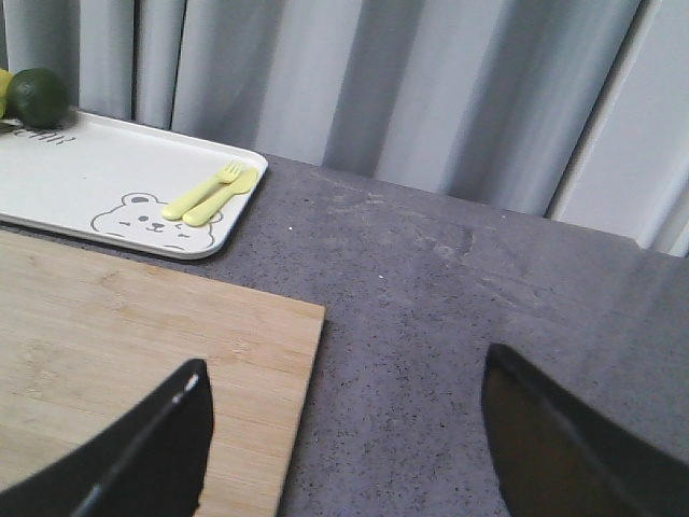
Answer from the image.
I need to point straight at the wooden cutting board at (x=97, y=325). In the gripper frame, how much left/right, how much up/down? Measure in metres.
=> left by 0.18 metres and down by 0.11 metres
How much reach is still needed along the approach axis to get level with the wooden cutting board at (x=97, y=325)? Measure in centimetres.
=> 23 centimetres
